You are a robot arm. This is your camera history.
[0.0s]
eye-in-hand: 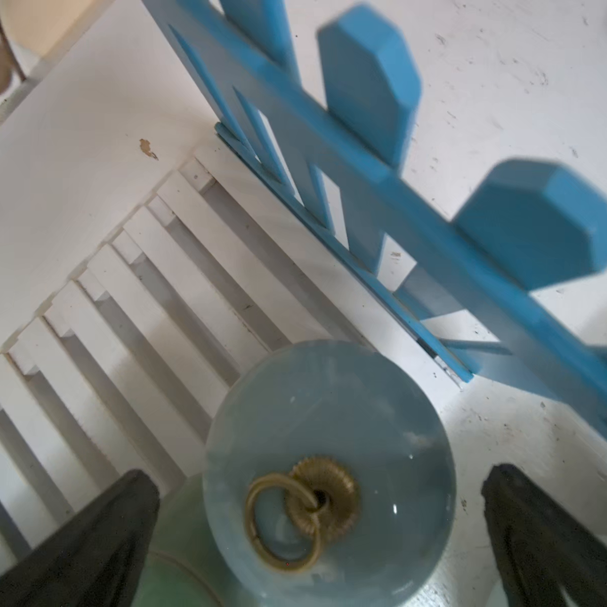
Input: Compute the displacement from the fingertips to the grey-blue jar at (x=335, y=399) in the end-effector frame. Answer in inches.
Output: I'd say 0.2 inches right, 0.6 inches up and 0.7 inches forward.
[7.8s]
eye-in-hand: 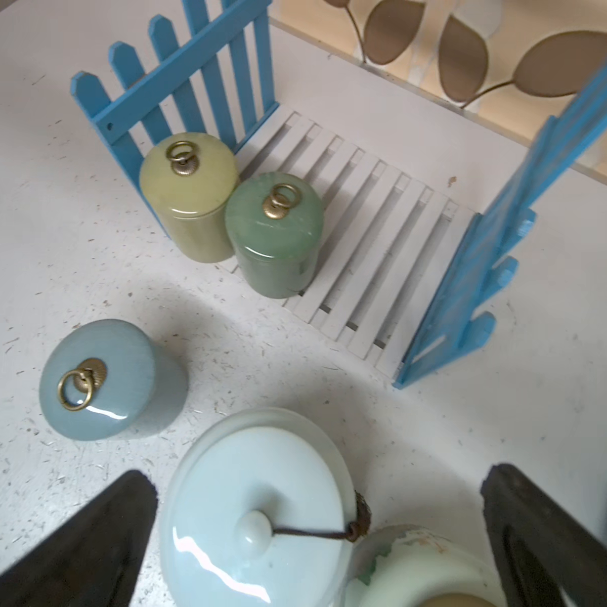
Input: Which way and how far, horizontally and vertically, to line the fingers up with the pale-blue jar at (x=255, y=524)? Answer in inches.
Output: Move 1.3 inches left and 4.0 inches down to align with the pale-blue jar at (x=255, y=524).
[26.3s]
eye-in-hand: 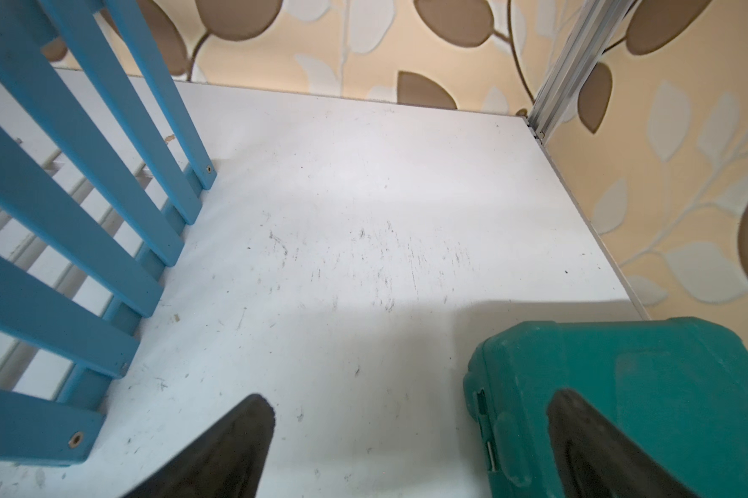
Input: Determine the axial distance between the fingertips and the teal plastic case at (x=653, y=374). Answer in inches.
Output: 2.4 inches ahead.
